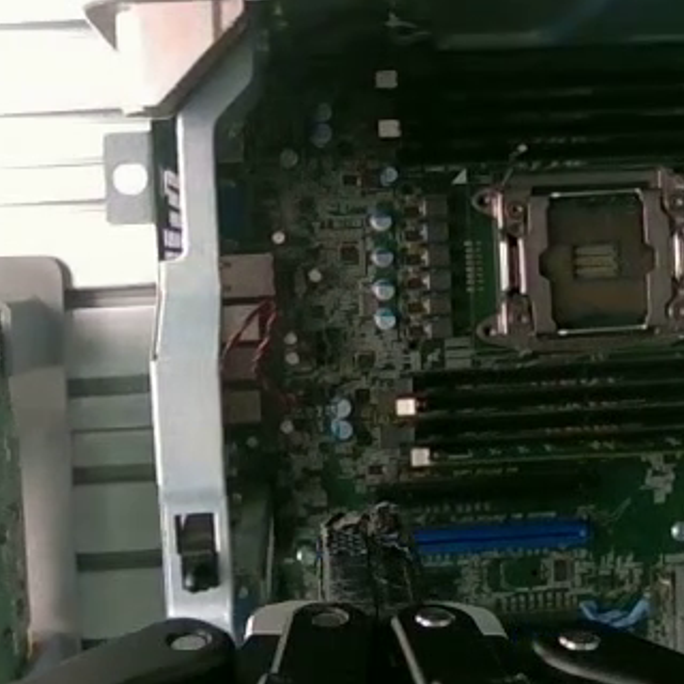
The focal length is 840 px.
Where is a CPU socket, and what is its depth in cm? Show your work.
Pixel: (593, 246)
Endpoints: (583, 174), (593, 349)
Size in the image = sqrt((593 - 583)^2 + (349 - 174)^2) = 175 px
Actual size: about 7.5 cm
Depth = focal length * actual size / size in the image = 840 * 7.5 / 175 = 36.0 cm
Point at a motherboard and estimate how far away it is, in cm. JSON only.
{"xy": [565, 355], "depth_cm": 35.9}
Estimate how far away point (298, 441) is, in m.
0.359
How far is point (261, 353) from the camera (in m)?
0.345
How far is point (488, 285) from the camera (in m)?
0.359
